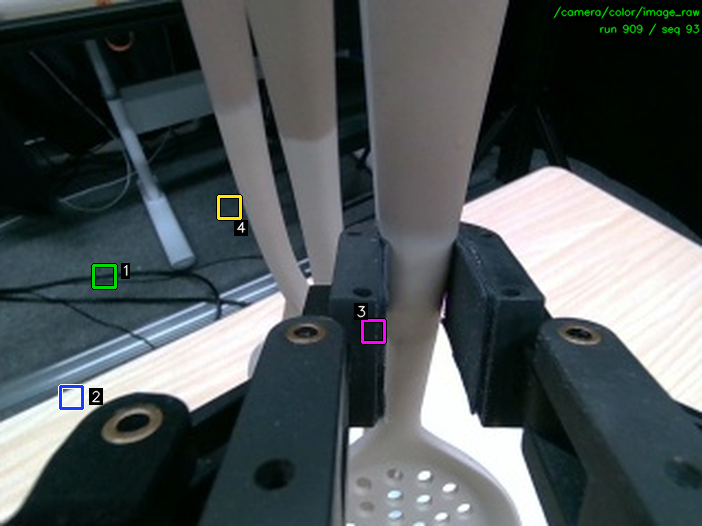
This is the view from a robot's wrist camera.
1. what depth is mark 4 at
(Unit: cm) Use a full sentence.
The distance from the camera to mark 4 is 165.1 cm.
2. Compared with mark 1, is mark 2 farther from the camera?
No
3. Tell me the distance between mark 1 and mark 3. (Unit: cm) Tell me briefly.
Straight-line distance, mark 1 to mark 3: 153.3 cm.
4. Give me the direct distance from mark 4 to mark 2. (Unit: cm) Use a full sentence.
Mark 4 and mark 2 are 128.3 cm apart.
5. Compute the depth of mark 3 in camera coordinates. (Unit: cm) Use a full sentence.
Mark 3 has a depth from the camera of 8.1 cm.
